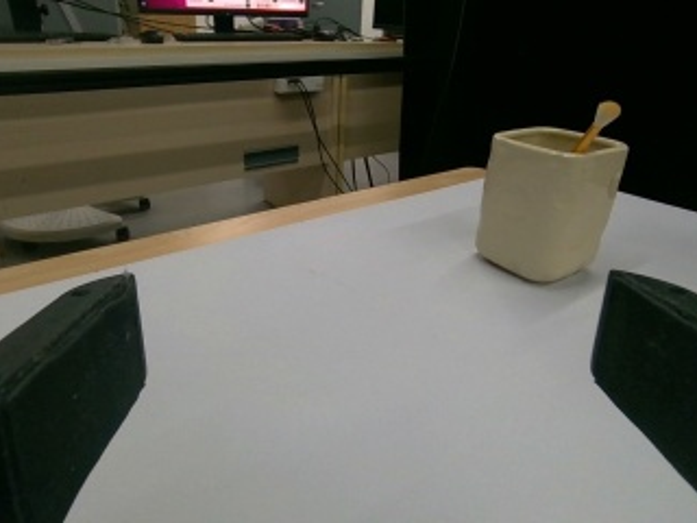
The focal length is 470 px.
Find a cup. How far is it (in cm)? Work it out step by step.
Pixel: (549, 184)
Opposite edges: (483, 191), (607, 217)
Apparent size = sqrt((607 - 483)^2 + (217 - 191)^2) = 127 px
Real size: about 9.6 cm
Depth = focal length * real size / apparent size = 470 * 9.6 / 127 = 35.5 cm
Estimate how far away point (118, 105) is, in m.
1.255
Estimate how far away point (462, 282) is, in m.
0.382
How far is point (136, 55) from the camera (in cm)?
120.5
